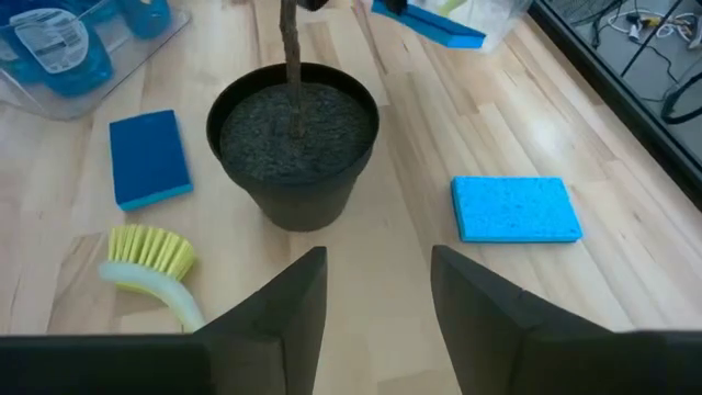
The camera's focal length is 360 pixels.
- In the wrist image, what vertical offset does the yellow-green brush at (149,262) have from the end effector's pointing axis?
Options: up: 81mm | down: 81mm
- down: 81mm
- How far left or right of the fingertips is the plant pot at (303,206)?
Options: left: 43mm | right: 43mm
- left: 43mm
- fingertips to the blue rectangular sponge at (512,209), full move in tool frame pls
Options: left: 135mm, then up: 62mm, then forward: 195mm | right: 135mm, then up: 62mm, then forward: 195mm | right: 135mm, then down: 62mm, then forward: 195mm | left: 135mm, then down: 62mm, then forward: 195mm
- right: 135mm, then down: 62mm, then forward: 195mm
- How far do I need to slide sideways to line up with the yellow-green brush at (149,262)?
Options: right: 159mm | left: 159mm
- left: 159mm
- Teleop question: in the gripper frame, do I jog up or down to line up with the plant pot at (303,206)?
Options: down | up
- down
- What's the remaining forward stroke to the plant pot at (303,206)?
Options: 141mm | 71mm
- 141mm
